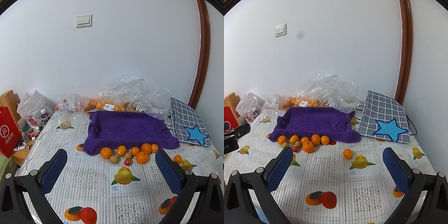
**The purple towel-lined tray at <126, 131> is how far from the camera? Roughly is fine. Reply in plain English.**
Roughly 46 cm from the viewpoint.

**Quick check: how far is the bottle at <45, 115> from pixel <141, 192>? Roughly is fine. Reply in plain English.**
Approximately 59 cm.

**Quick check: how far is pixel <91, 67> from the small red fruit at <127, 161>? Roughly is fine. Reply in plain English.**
About 53 cm apart.

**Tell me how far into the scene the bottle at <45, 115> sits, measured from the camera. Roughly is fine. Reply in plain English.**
I'd say 52 cm.

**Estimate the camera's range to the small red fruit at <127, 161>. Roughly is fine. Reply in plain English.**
The depth is 30 cm.

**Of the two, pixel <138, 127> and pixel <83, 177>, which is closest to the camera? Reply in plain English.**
The closer one is pixel <83, 177>.

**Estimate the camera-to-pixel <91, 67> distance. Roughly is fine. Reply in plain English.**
About 58 cm.

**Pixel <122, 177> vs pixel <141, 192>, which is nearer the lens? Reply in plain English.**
Pixel <141, 192> is closer.

